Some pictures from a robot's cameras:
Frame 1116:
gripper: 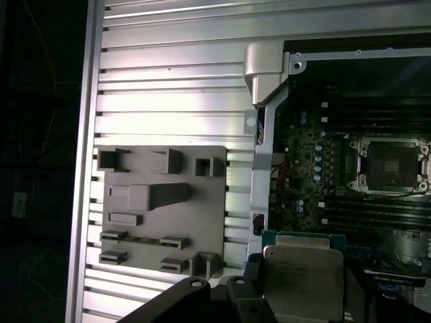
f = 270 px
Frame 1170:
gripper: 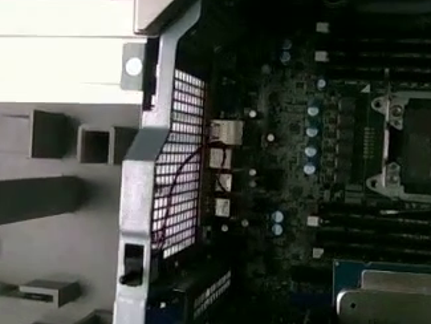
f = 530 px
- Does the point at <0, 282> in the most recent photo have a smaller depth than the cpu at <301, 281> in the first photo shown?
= No.
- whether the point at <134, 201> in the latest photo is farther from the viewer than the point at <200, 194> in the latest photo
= No.
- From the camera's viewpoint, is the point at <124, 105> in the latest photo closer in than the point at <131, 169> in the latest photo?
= No.
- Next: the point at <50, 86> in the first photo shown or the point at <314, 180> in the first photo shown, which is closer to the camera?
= point at <314, 180> in the first photo shown
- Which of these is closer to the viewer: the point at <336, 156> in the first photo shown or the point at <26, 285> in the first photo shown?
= point at <336, 156> in the first photo shown
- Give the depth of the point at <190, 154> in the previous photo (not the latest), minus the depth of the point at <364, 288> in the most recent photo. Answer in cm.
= 26.9
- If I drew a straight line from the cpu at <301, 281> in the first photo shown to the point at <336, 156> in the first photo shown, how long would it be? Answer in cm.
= 26.9
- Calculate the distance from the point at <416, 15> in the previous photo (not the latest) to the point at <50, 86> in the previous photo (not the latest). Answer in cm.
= 177.2
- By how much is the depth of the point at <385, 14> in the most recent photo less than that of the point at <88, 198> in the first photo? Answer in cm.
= 12.8
